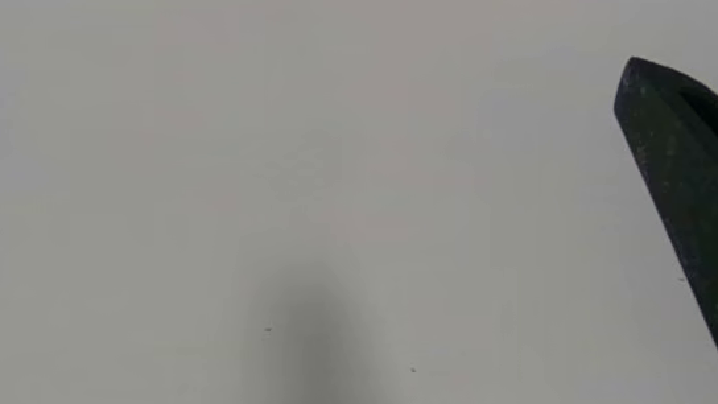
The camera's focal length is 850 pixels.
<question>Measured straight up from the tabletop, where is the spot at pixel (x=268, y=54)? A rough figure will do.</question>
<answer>Around 0 cm</answer>
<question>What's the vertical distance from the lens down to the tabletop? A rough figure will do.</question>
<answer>Around 17 cm</answer>
